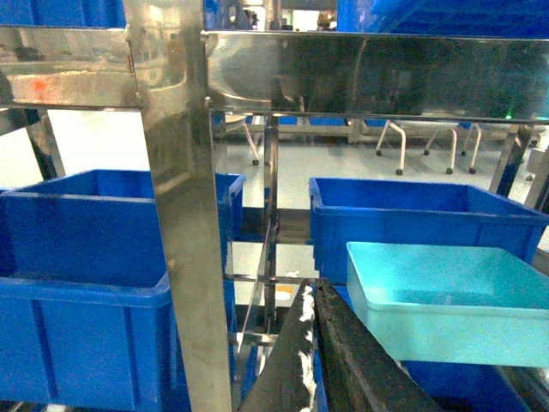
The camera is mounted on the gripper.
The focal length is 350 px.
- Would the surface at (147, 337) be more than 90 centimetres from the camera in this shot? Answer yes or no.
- No
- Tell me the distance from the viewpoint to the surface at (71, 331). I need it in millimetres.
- 376 millimetres
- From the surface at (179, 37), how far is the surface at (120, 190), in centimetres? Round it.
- 93 centimetres
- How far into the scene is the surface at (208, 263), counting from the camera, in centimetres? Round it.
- 22 centimetres
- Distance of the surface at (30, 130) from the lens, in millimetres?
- 894 millimetres
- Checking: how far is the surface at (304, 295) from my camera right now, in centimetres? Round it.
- 9 centimetres
